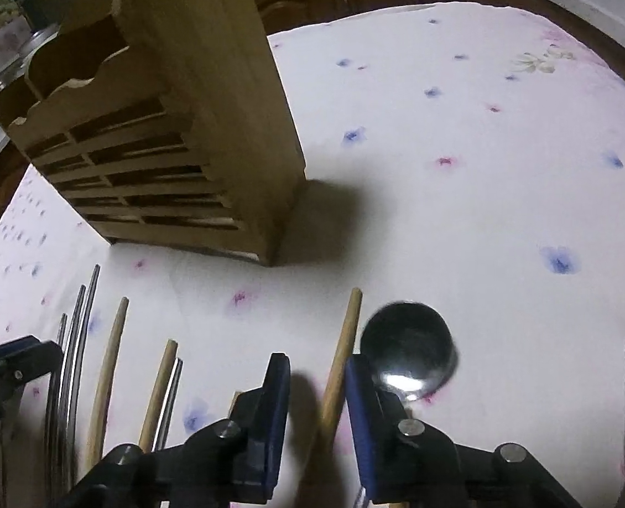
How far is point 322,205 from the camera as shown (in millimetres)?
179

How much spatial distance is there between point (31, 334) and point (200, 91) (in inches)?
8.82

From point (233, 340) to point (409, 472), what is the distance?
10.2 cm

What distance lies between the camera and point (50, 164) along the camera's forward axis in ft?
0.48

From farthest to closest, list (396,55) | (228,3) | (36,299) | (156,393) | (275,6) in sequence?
(275,6) → (396,55) → (36,299) → (156,393) → (228,3)

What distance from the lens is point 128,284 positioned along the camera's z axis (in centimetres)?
18.4

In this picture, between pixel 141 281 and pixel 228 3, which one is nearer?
pixel 228 3

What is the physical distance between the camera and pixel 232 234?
154 mm

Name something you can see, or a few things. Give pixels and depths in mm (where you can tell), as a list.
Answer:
- pale wooden chopstick (342, 356)
- white cloth (501, 207): 148 mm
- slatted wooden utensil holder (175, 146): 114 mm
- polished metal spoon (407, 345): 113 mm

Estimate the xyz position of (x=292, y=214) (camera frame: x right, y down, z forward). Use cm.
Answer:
(-1.1, -2.1, 18.0)

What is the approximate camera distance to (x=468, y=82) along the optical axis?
218 mm

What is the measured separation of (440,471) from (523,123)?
0.21 meters

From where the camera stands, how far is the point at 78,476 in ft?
0.39

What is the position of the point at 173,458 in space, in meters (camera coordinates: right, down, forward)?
(-0.032, 0.046, 0.064)

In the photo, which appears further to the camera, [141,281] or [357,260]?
[141,281]

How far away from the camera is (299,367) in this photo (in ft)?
0.43

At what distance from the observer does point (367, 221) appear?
6.48 inches

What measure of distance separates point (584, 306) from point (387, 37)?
0.31 meters
